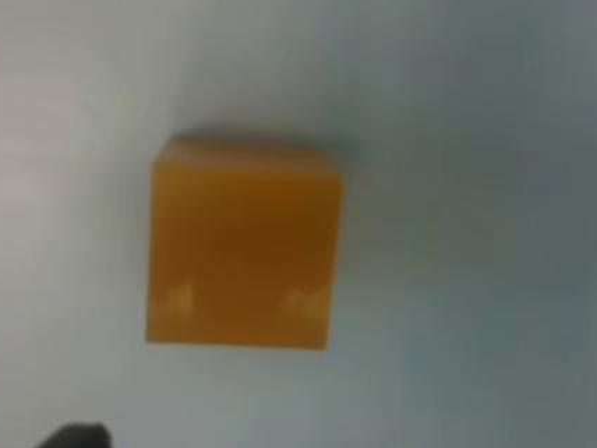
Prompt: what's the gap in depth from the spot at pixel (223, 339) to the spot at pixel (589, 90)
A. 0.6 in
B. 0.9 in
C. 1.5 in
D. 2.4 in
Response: C. 1.5 in

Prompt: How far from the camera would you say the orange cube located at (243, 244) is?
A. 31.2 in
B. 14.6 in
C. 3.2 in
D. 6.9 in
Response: D. 6.9 in

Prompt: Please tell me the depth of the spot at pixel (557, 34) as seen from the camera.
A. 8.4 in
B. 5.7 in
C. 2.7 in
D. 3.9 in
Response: A. 8.4 in

